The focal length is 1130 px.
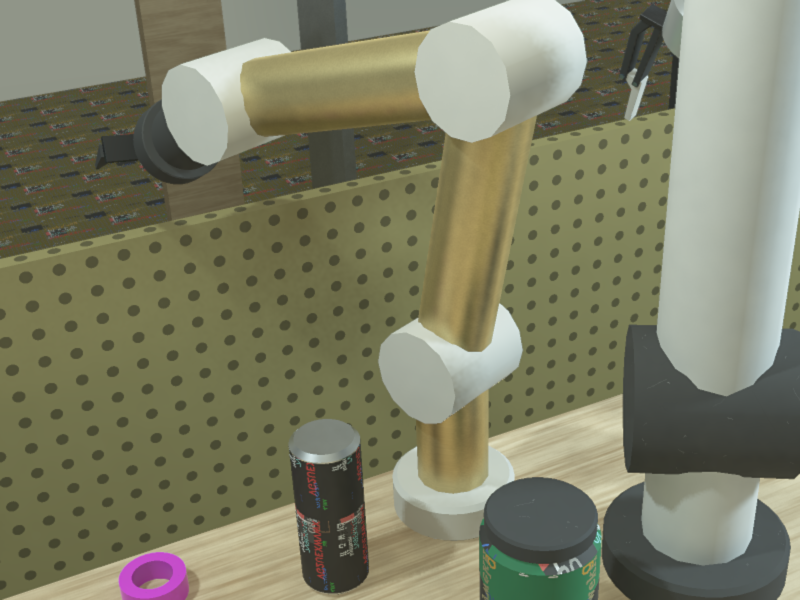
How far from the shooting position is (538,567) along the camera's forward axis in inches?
28.96

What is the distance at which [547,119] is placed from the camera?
438.5 centimetres

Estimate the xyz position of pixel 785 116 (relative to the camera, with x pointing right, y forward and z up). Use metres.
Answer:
(0.228, 0.666, 0.109)

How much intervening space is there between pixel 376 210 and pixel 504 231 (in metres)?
0.396

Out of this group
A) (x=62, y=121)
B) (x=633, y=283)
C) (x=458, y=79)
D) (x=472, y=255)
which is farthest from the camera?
(x=62, y=121)

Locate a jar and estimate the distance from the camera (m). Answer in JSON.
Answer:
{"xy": [539, 542], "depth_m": 0.732}

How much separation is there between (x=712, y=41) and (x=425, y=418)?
0.366m

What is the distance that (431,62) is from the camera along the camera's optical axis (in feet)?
2.391

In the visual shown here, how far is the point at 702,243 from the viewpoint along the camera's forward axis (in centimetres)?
71.6

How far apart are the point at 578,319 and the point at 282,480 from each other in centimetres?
40.6

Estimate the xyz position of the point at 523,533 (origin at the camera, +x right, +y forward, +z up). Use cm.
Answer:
(8.1, 74.1, -15.4)

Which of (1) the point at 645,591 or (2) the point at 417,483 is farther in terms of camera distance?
(2) the point at 417,483

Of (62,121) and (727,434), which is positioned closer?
(727,434)

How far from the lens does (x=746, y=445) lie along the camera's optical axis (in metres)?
0.765

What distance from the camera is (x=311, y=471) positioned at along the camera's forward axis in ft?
2.667

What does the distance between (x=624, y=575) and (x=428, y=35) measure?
42.5 centimetres

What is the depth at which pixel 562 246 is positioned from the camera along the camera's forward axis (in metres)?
1.310

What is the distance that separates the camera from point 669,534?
83.7 centimetres
